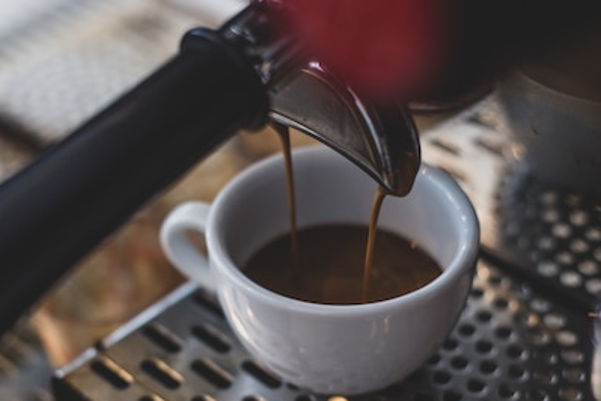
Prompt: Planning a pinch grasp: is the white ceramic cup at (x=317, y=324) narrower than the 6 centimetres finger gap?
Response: No

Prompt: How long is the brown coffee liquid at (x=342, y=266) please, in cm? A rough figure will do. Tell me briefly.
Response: Roughly 5 centimetres at its longest.

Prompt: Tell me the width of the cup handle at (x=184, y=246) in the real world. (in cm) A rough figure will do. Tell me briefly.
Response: It's about 1 centimetre across.

